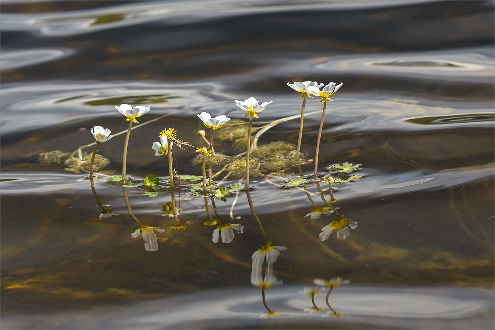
Question: Could you tell me how long the aquatic plant near (324, 100) is in the real world?
A. 2.4 cm B. 4.9 cm C. 10.2 cm
Answer: B

